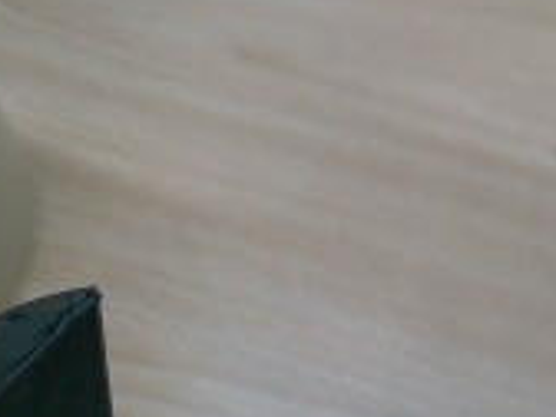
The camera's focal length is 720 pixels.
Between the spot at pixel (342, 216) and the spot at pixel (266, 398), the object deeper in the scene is the spot at pixel (342, 216).
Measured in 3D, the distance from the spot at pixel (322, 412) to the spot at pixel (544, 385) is two inches.
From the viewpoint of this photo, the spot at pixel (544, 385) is six inches away.
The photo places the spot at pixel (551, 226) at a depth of seven inches.
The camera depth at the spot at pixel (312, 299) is seven inches.
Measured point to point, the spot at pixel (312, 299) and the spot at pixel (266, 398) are one inch apart.
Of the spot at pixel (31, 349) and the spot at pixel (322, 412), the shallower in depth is the spot at pixel (31, 349).
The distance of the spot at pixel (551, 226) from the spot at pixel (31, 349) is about five inches.
